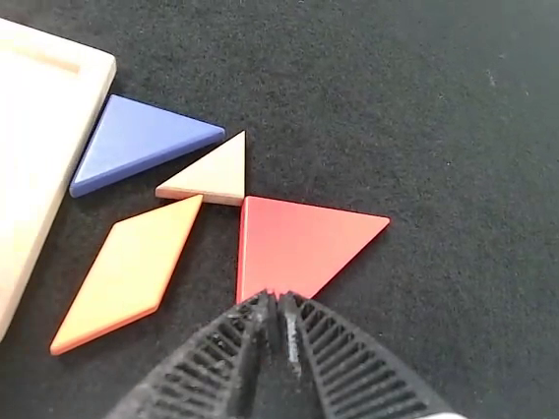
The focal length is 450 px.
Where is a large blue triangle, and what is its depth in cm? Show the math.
Position in the image: (137, 143)
Edge pixels: (121, 96), (149, 168)
Apparent size = √((149 − 121)² + (168 − 96)²) = 77 px
Physical size ≈ 3.2 cm
Depth = focal length × physical size / apparent size = 450 × 3.2 / 77 = 18.7 cm
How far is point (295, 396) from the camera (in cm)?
15.9
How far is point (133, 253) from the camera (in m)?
0.158
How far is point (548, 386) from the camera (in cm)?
20.1
